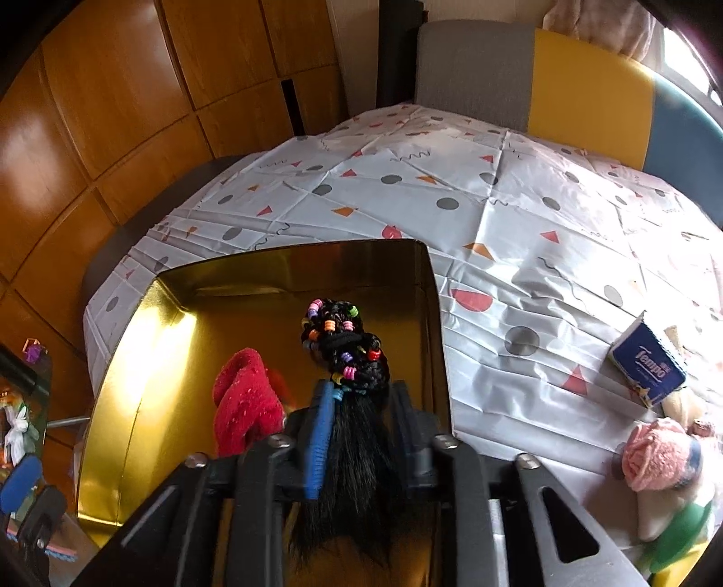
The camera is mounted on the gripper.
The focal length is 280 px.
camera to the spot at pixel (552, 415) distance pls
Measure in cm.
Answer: Its depth is about 15.4 cm.
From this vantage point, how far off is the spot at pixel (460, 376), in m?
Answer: I'd say 0.188 m.
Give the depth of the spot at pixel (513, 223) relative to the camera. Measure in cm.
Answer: About 27.8 cm.
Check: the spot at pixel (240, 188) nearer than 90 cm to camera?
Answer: Yep.
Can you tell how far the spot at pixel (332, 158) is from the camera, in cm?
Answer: 44.3 cm from the camera.
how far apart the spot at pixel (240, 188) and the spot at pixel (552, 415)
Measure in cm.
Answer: Close to 54.7 cm.
